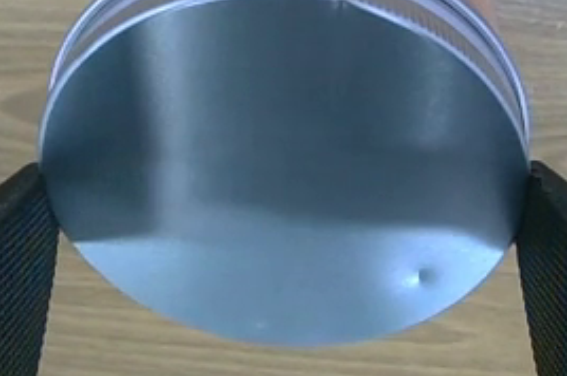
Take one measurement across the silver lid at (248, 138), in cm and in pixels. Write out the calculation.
Actual span ≈ 7.8 cm
Opposite edges: (46, 118), (526, 166)
Span in the image = √((526 − 46)² + (166 − 118)²) = 482 px
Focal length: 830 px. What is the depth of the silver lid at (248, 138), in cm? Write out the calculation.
Depth = focal length × actual span ÷ span in the image = 830 × 7.8 ÷ 482 = 13.4 cm
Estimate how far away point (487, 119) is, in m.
0.130
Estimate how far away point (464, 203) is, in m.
0.137
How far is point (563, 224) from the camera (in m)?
0.119
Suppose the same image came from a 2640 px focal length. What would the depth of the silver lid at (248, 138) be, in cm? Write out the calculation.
Depth = focal length × actual span ÷ span in the image = 2640 × 7.8 ÷ 482 = 42.7 cm
